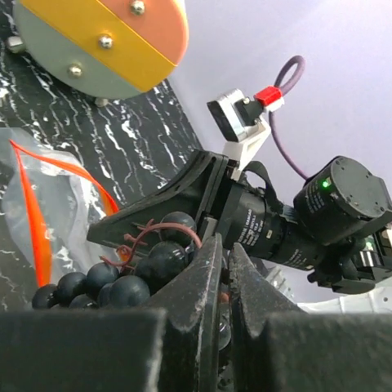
Say the depth of the spot at pixel (344,178). I need it in mm. Answer: 267
I'd like to know which is nearer the camera: the spot at pixel (304,253) or the spot at pixel (16,47). Answer: spot at pixel (304,253)
Please determine how far apart the spot at pixel (16,47) and the stem at pixel (149,229) are. I need it in mm. Answer: 449
What's the z-distance of the stem at pixel (149,229) from the camera in mm? Answer: 280
In this image, which is closer: the spot at pixel (378,275) or the spot at pixel (203,70)? Answer: spot at pixel (378,275)
How much distance lies between the spot at pixel (378,275) and the spot at pixel (304,253), point to point in mm? Answer: 79
For this image, determine the depth of the spot at pixel (323,252). I need it in mm. Answer: 317
What distance is the spot at pixel (258,203) from the camera at in mm? Answer: 301
